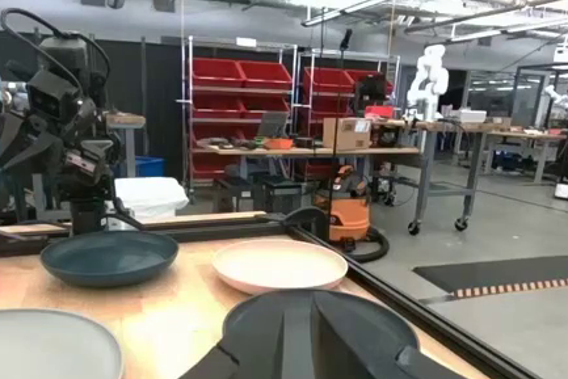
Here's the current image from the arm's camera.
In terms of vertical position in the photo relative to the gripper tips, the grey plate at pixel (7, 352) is further down.
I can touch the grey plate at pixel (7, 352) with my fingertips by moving 24.4 centimetres left, 18.9 centimetres down and 24.0 centimetres forward.
